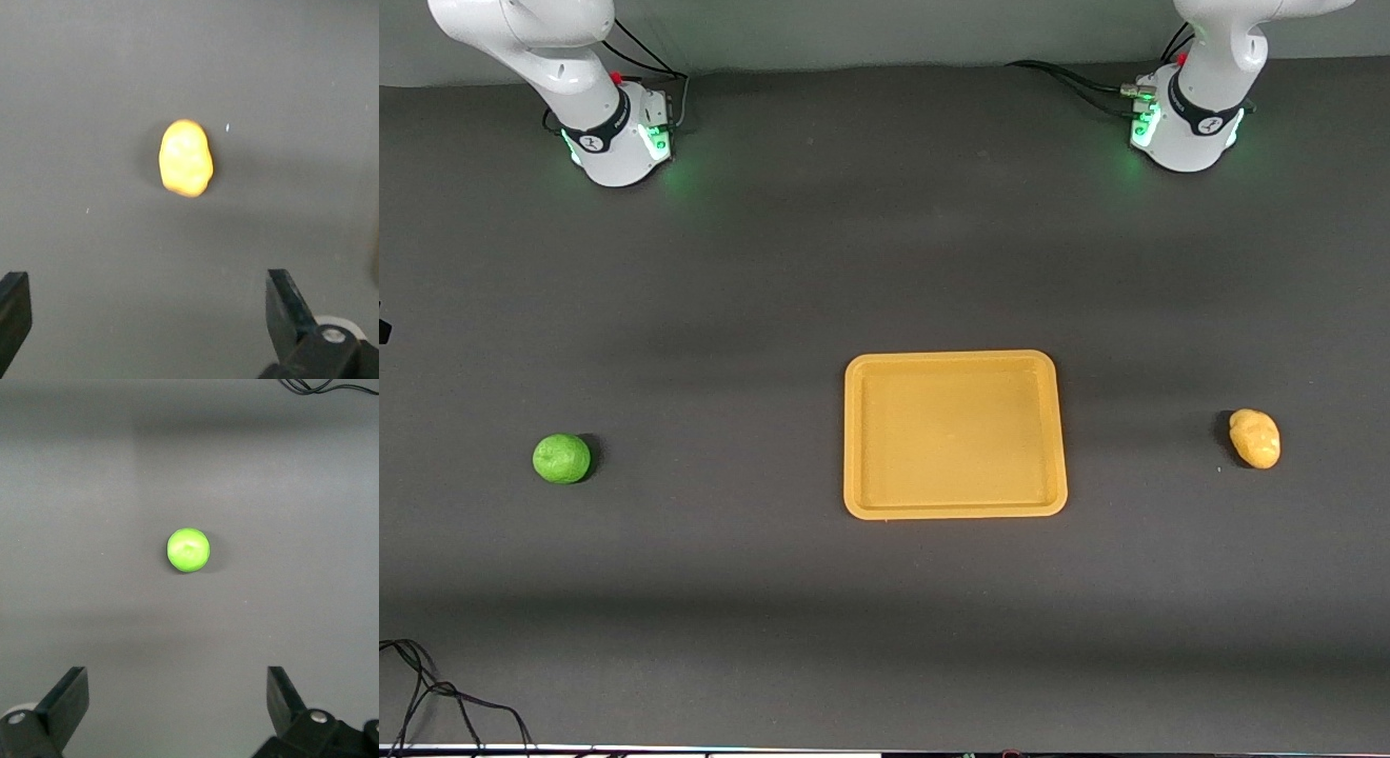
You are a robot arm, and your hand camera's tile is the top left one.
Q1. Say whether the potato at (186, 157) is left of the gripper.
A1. no

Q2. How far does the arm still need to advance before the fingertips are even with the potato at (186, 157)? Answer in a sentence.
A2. Measured along the approach axis, the fingertips are short of the potato at (186, 157) by 34.4 centimetres.

